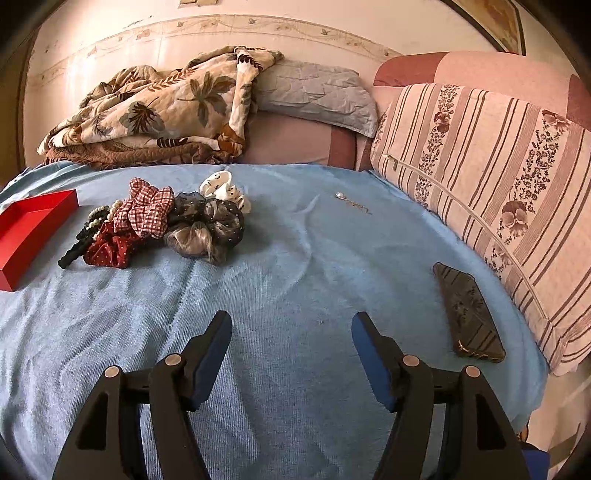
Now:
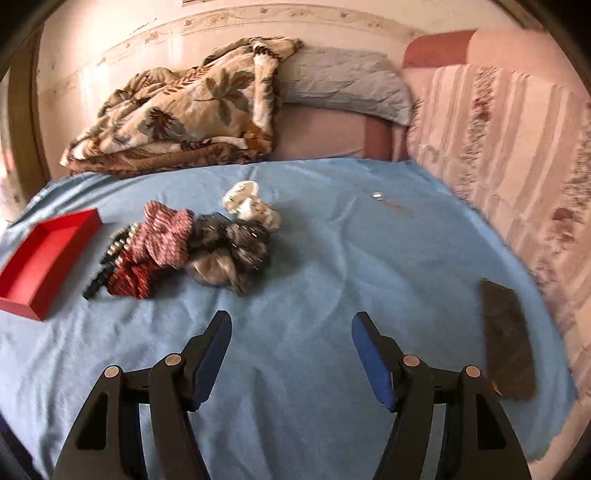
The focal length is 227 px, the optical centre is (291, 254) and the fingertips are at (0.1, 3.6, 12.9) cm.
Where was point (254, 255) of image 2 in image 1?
[229, 229]
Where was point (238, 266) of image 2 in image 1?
[214, 238]
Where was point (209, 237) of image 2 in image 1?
[189, 211]
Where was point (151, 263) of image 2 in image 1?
[131, 235]
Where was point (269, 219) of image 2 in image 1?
[242, 203]
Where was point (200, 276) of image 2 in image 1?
[178, 245]
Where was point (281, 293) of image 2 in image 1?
[252, 265]
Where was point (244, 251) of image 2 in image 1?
[221, 225]
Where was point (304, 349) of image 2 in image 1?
[274, 310]
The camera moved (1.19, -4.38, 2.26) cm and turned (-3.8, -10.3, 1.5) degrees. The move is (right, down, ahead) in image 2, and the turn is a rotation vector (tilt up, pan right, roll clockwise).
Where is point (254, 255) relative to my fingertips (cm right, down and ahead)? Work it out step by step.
Match in image 1: (229, 229)
Lens distortion: small
Corrected for the turn = (229, 229) rotated by (3.8, 10.3, -1.5) degrees = (270, 216)
Shift in y = 216 - 255 = -39 px
Pixels from centre = 216 - 254 = -38 px
Depth = (focal length × move down - pixels from centre × move ahead) / shift = (227 × (-4.38) - (-38) × 2.26) / (-39) = (-994.26 - (-85.88)) / (-39) = -908.38 / (-39) = 23.3 cm
Right of the camera = (x - centre x) × depth / focal length = (254 - 291) × 23.3 / 227 = -3.8 cm
Down from the camera = (y - centre y) × depth / focal length = (255 - 254) × 23.3 / 227 = 0.1 cm
From the fingertips = (right, down, depth) - fingertips = (-3.8, 0.1, 23.3) - (0.1, 3.6, 12.9) = (-3.9, -3.5, 10.4) cm
Between the fingers? no
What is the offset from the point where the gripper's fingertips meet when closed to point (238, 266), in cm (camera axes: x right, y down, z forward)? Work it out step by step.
Match in image 1: (214, 238)
Lens distortion: small
Corrected for the turn = (214, 238) rotated by (3.8, 10.3, -1.5) degrees = (256, 225)
Shift in y = 225 - 266 = -41 px
Pixels from centre = 225 - 254 = -29 px
Depth = (focal length × move down - pixels from centre × move ahead) / shift = (227 × (-4.38) - (-29) × 2.26) / (-41) = (-994.26 - (-65.54)) / (-41) = -928.72 / (-41) = 22.7 cm
Right of the camera = (x - centre x) × depth / focal length = (238 - 291) × 22.7 / 227 = -5.3 cm
Down from the camera = (y - centre y) × depth / focal length = (266 - 254) × 22.7 / 227 = 1.2 cm
From the fingertips = (right, down, depth) - fingertips = (-5.3, 1.2, 22.7) - (0.1, 3.6, 12.9) = (-5.4, -2.4, 9.8) cm
Between the fingers? no
